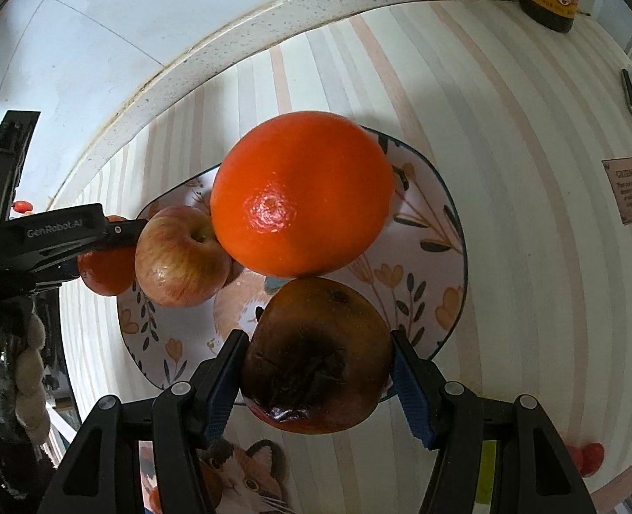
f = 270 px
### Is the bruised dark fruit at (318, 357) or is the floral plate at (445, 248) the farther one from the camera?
floral plate

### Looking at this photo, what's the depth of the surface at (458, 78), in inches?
5.7

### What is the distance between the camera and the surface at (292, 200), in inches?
3.7

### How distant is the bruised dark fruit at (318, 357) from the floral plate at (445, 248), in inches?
3.2

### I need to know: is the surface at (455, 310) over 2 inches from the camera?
yes

